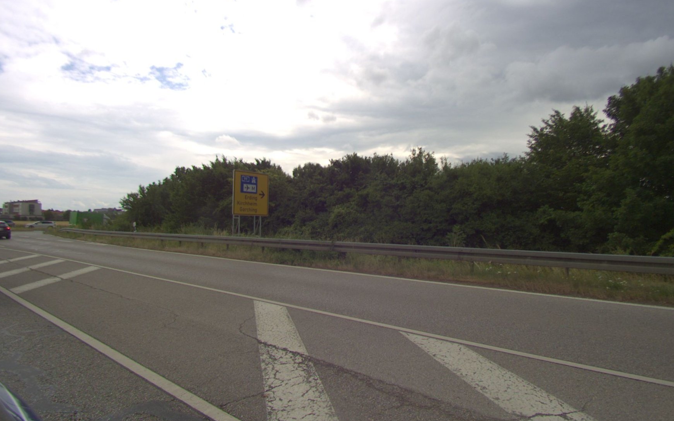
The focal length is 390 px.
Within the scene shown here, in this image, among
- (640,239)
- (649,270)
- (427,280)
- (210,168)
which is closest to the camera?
(649,270)

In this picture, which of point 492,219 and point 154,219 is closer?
point 492,219

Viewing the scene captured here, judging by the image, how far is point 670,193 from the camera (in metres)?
16.5

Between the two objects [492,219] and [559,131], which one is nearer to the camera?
[492,219]

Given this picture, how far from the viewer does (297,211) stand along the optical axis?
27212 millimetres

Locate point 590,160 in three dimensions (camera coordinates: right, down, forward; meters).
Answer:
(12.66, -2.42, 19.82)

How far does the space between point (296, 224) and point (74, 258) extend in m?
12.6

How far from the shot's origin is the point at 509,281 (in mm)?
8249

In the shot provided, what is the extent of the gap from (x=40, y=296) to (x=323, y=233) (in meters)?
17.1

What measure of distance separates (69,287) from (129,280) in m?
1.31

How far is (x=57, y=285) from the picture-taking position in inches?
337

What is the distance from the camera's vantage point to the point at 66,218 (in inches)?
2535

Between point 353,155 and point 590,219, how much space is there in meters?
15.8

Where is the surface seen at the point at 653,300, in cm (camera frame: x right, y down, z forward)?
(529, 147, 664)

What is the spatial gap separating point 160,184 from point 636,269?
52.8 metres

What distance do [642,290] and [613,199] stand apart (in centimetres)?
1260

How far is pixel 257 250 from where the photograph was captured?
14.6 metres

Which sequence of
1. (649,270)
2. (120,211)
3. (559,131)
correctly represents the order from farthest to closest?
1. (120,211)
2. (559,131)
3. (649,270)

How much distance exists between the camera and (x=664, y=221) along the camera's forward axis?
1619 centimetres

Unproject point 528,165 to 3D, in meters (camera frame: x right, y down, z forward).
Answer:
(9.49, -2.15, 19.52)

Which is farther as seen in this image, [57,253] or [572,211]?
[572,211]

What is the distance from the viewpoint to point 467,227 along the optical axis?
1923 centimetres

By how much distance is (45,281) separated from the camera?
9.11 m
